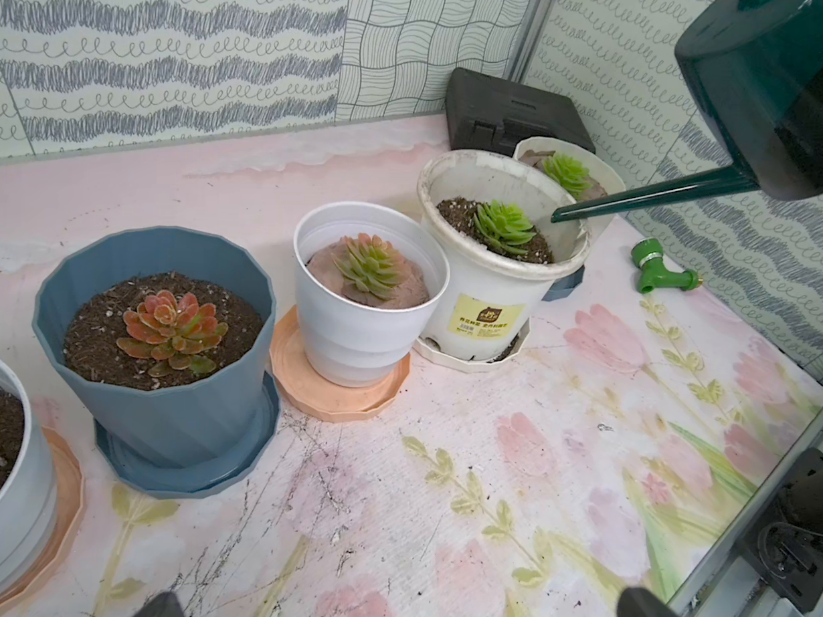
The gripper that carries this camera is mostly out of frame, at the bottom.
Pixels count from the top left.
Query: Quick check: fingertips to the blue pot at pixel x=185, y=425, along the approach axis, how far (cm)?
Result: 17.3
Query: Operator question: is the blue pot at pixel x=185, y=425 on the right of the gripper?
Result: no
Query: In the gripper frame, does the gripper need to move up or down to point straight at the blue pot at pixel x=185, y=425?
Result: down
